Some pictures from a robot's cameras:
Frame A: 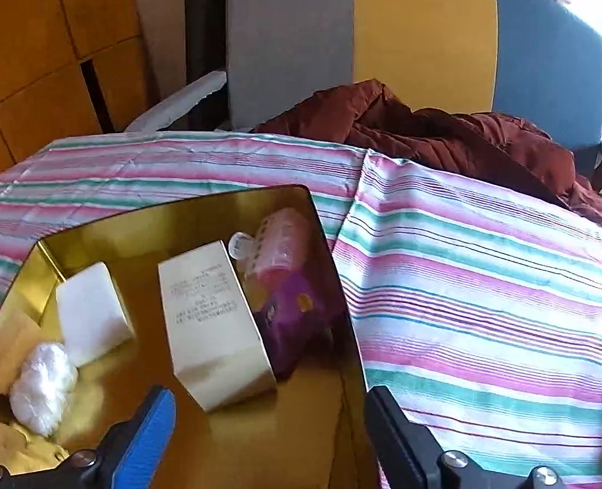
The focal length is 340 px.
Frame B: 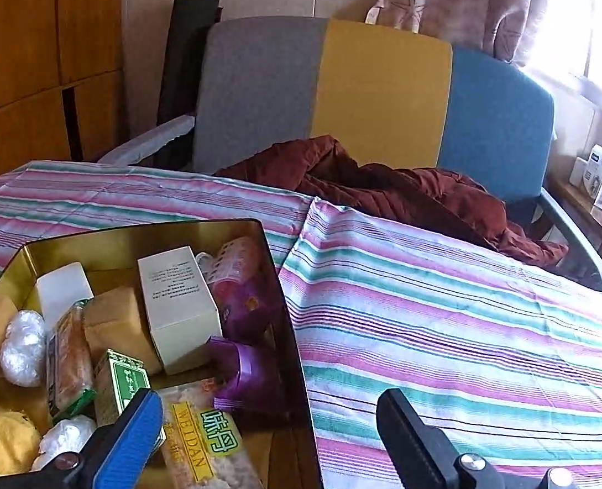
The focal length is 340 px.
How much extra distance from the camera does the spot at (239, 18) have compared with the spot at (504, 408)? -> ~0.689 m
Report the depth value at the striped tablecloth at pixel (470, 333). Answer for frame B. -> ~0.329 m
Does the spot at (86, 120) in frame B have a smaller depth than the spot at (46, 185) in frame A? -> no
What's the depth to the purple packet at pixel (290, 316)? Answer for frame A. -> ~0.207 m
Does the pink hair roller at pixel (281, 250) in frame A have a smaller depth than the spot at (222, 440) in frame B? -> no
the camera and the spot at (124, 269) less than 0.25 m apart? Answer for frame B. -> no
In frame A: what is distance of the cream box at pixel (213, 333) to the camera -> ~0.177 m
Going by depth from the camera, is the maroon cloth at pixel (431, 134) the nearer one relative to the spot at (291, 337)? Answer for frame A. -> no
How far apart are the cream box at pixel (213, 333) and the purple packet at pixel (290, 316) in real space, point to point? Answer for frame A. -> ~0.051 m
